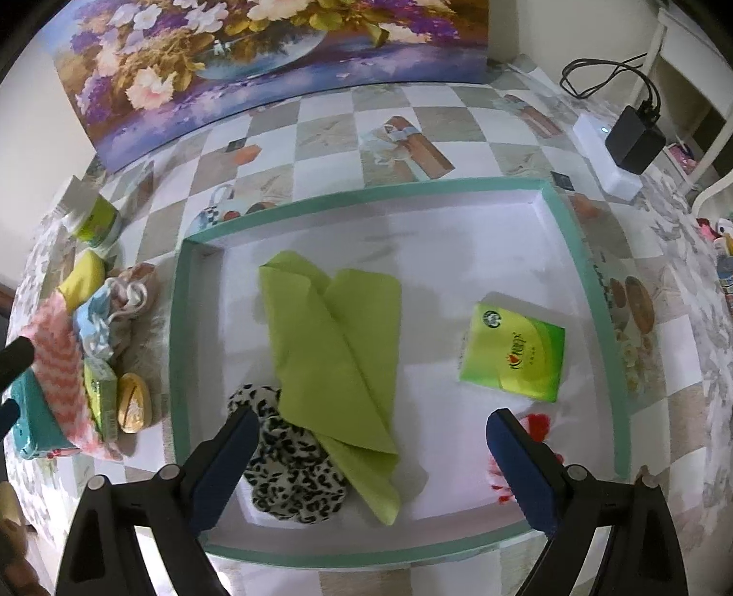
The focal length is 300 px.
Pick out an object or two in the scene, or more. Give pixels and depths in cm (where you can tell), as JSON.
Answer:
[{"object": "checkered tabletop", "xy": [442, 130], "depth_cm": 25.7}, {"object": "bottle", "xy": [95, 223]}, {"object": "white box", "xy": [605, 164]}, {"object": "teal-rimmed tray", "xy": [572, 256], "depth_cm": 18.3}]

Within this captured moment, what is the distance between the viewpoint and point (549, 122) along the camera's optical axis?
0.26 meters

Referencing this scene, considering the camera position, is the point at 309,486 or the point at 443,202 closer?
the point at 309,486

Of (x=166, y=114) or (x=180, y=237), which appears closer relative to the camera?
(x=180, y=237)

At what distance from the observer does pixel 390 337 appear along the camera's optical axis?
18.7 cm

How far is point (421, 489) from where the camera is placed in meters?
0.15

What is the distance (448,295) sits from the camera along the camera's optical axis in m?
0.19

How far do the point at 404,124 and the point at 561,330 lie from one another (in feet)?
0.79

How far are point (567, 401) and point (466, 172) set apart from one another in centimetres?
20.3

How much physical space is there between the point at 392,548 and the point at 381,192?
24.0 centimetres

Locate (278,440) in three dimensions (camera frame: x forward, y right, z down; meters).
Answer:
(0.143, -0.049, 0.077)

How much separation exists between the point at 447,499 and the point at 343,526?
69mm

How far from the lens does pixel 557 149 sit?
0.24 meters

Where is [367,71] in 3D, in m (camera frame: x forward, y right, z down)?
(0.295, 0.000, -0.289)

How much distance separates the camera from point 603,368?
153 millimetres

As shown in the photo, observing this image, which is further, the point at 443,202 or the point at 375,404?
the point at 443,202

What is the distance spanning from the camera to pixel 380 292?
0.20 m

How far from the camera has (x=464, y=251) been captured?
0.672 ft
